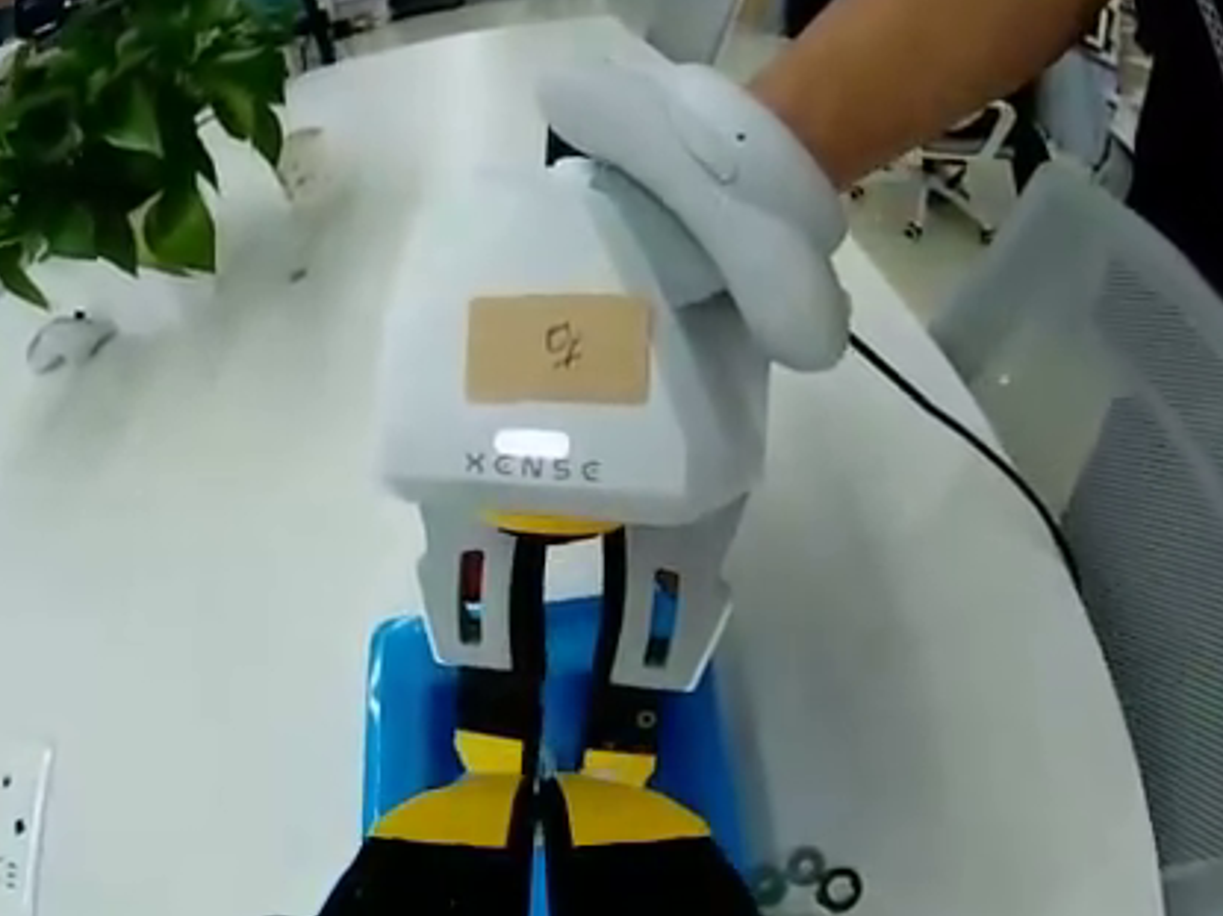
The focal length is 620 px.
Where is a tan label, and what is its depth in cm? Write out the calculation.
Position in the image: (537, 346)
Edge pixels: (467, 350), (649, 350)
Span in the image = 649 - 467 = 182 px
Real span: about 2.6 cm
Distance = focal length * real span / span in the image = 620 * 2.6 / 182 = 8.9 cm
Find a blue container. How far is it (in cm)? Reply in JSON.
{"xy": [414, 690], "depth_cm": 23.7}
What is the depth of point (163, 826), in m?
0.23
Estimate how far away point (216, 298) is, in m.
0.52
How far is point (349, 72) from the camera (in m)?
1.15
